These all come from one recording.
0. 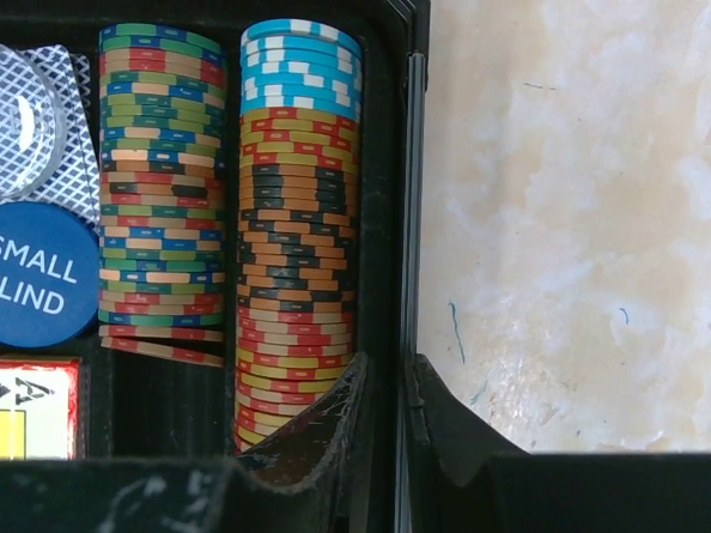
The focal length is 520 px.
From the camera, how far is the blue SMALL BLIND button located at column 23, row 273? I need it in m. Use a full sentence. The camera is separated from the blue SMALL BLIND button located at column 23, row 273 by 0.170 m.
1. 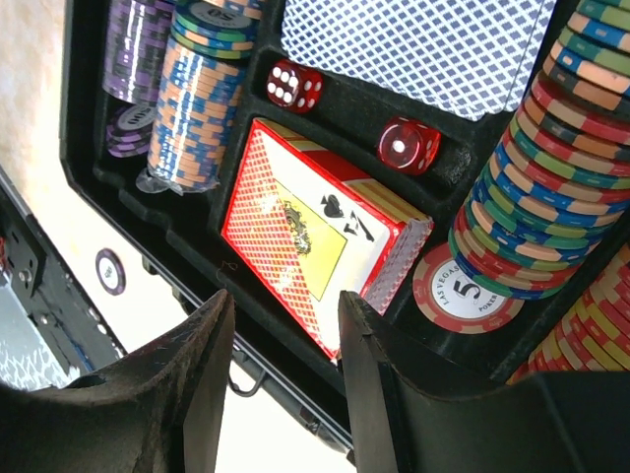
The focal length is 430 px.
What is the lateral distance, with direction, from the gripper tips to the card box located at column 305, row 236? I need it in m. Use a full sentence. The side-to-side move that centers the gripper on the card box located at column 305, row 236 is 0.007 m to the right.
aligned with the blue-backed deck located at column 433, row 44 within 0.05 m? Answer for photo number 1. no
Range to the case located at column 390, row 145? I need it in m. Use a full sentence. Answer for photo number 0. The distance between the lens and the case located at column 390, row 145 is 0.165 m.
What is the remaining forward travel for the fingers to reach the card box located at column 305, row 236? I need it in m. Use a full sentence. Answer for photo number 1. Along where the gripper points, the separation between its tips and the card box located at column 305, row 236 is 0.035 m.
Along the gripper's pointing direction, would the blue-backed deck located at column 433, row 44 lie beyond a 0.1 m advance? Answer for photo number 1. no
